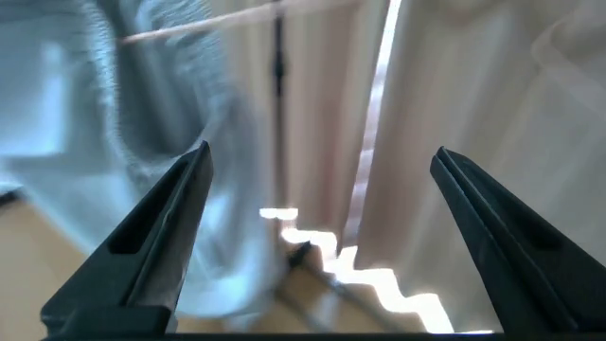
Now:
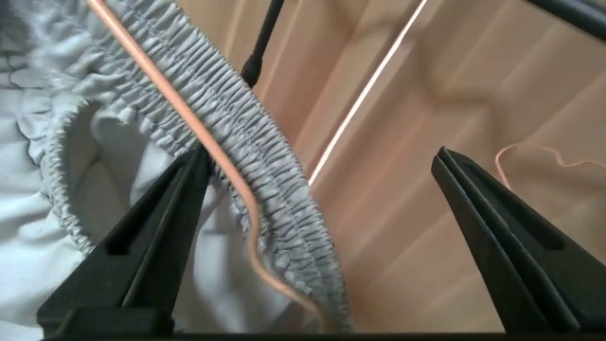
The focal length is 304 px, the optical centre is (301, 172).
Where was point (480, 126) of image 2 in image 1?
[508, 27]
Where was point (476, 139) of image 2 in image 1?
[510, 41]
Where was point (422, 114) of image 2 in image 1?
[446, 41]
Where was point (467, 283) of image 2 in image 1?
[560, 191]
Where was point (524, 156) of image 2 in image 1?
[568, 36]
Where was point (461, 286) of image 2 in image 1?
[555, 196]
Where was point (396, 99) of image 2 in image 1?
[416, 39]
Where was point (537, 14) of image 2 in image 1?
out of view
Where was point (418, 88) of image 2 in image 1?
[433, 19]
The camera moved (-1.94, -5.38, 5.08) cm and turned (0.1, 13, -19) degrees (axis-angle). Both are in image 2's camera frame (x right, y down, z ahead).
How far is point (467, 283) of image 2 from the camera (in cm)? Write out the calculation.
In image 1: (560, 191)
Lens distortion: small
Corrected for the turn = (560, 191) rotated by (-0.1, -13, 19) degrees = (443, 250)
Parallax in y = 250 - 283 = -33 px
Pixels from centre = 250 - 172 = 78 px
Depth = (focal length × move down - pixels from centre × move ahead) / parallax = (304 × (-5.38) - 78 × 5.08) / (-33) = (-1635.52 - 396.24) / (-33) = -2031.76 / (-33) = 61.6 cm
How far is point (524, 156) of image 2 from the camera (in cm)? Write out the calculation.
In image 1: (568, 36)
Lens distortion: too large to triangulate
Depth ≈ 47.0 cm
